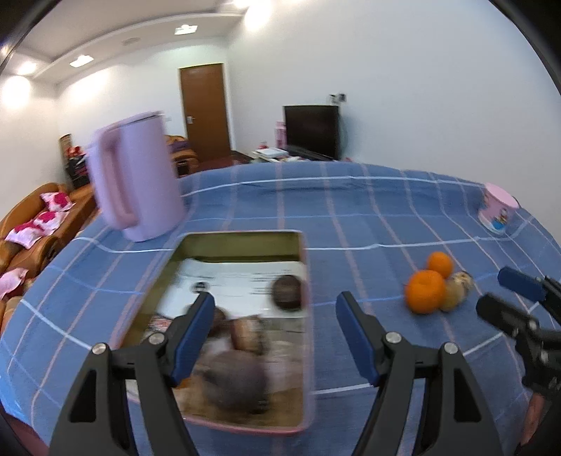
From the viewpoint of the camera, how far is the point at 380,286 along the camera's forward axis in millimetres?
219

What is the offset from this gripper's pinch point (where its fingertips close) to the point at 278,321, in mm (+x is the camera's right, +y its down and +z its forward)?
(5, 43, 64)

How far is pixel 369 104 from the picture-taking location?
46.59 inches

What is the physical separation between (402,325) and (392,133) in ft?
4.585

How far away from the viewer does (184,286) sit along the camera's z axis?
0.762ft

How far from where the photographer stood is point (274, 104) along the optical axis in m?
2.281

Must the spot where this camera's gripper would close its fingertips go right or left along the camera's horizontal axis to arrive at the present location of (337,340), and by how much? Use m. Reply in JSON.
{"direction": "right", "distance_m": 0.057}

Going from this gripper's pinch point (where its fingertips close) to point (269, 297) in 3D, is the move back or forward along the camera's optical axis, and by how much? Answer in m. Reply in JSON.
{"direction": "forward", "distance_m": 0.090}

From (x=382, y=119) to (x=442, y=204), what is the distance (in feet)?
3.742

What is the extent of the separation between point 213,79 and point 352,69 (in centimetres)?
328.1

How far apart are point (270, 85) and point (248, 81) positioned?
0.760 meters

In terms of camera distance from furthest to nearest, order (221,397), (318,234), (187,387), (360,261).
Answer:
(318,234) > (360,261) > (187,387) > (221,397)

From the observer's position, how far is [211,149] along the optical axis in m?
3.897

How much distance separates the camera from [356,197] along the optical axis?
378 mm

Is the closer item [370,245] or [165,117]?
[370,245]

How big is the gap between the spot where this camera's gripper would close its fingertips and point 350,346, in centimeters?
6.0

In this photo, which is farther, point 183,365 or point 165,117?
point 165,117

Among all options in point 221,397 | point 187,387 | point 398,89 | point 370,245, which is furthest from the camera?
point 398,89

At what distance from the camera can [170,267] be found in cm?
21.8

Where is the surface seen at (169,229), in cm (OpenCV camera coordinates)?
(-18.9, -1.8, 35.3)

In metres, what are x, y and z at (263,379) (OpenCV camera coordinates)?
(-0.007, 0.091, 0.118)

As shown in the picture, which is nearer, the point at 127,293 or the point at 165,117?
the point at 127,293

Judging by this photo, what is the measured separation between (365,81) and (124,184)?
5.249 feet

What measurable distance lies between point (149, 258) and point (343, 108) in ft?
5.671

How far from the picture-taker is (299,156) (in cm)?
189.7

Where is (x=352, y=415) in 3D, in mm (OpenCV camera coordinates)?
(59, 132, 112)

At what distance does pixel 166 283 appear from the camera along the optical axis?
0.210m
